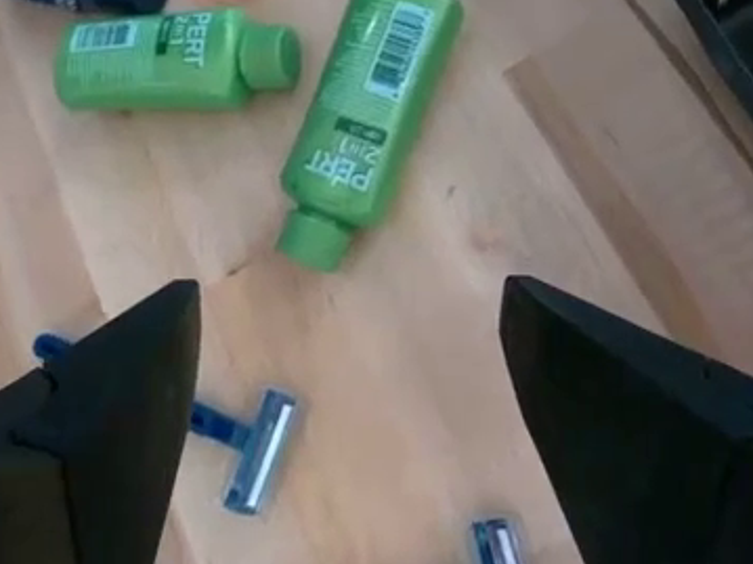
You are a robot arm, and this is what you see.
how far do the fingers have to go forward to get to the razor seen at column 252, row 443 3.5 in
Which way is the razor seen at column 252, row 443 from the fingertips, left or right, and how far? Left: 1.1 in
What is the projected distance from the fingertips to the bottles seen at column 357, row 110 along the approach direction? 4.6 in
Vertically, in the gripper's view, how far is the razor seen at column 252, row 443 from the jaws' center line? Down: 3.9 in
